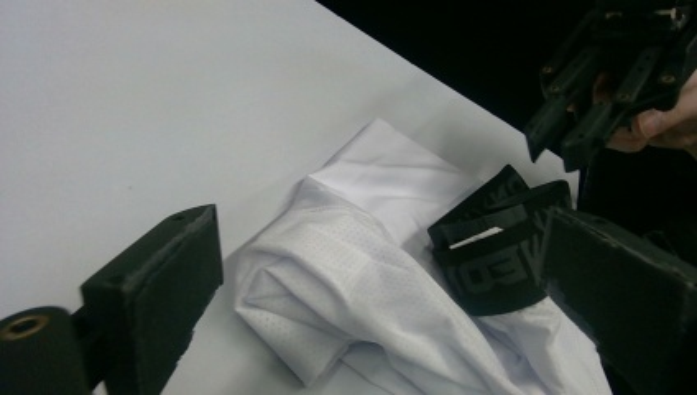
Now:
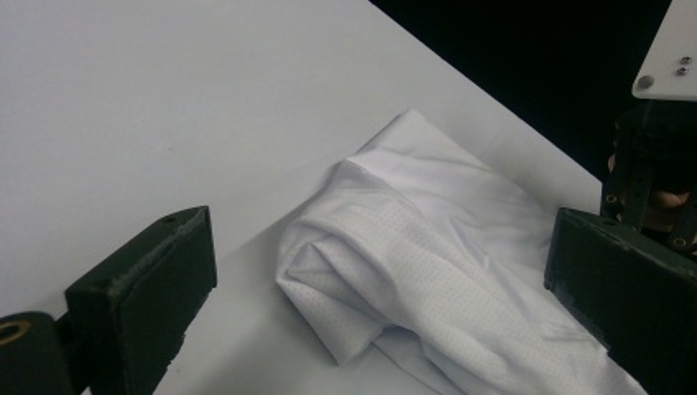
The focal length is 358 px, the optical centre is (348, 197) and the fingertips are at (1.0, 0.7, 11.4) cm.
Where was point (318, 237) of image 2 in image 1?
[271, 262]
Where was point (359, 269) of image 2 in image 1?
[313, 288]
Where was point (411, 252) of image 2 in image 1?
[363, 264]
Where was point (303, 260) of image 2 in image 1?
[258, 287]
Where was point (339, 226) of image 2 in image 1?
[288, 248]
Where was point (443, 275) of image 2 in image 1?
[397, 283]
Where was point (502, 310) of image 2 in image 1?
[459, 310]
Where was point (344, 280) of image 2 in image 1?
[301, 301]
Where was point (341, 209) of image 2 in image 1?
[293, 231]
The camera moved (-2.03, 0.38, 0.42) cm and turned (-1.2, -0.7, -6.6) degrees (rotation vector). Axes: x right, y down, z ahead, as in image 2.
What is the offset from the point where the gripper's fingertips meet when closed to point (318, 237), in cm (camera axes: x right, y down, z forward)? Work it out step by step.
In image 1: (271, 262)
Lens distortion: small
Corrected for the turn = (271, 262) rotated by (1.2, 0.7, 6.6) degrees = (269, 245)
Parallax in x = 269 - 318 = -49 px
Pixels from centre = 269 - 348 = -79 px
Depth = (focal length · move right - pixels from centre · move ahead) / parallax = (358 · (-2.03) - (-79) · 0.42) / (-49) = (-726.74 - (-33.18)) / (-49) = -693.56 / (-49) = 14.2 cm
Right of the camera = (x - centre x) · depth / focal length = (318 - 348) · 14.2 / 358 = -1.2 cm
Down from the camera = (y - centre y) · depth / focal length = (237 - 197) · 14.2 / 358 = 1.6 cm
From the fingertips = (right, down, depth) - fingertips = (-1.2, 1.6, 14.2) - (1.0, 0.7, 11.4) = (-2.2, 0.9, 2.8) cm
Between the fingers? no
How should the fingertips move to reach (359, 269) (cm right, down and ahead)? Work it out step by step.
In image 1: (313, 288)
Lens distortion: small
Corrected for the turn = (313, 288) rotated by (1.2, 0.7, 6.6) degrees = (308, 276)
Parallax in x = 308 - 359 = -51 px
Pixels from centre = 308 - 348 = -40 px
Depth = (focal length · move right - pixels from centre · move ahead) / parallax = (358 · (-2.03) - (-40) · 0.42) / (-51) = (-726.74 - (-16.8)) / (-51) = -709.94 / (-51) = 13.9 cm
Right of the camera = (x - centre x) · depth / focal length = (359 - 348) · 13.9 / 358 = 0.4 cm
Down from the camera = (y - centre y) · depth / focal length = (269 - 197) · 13.9 / 358 = 2.8 cm
From the fingertips = (right, down, depth) - fingertips = (0.4, 2.8, 13.9) - (1.0, 0.7, 11.4) = (-0.6, 2.1, 2.5) cm
Between the fingers? no
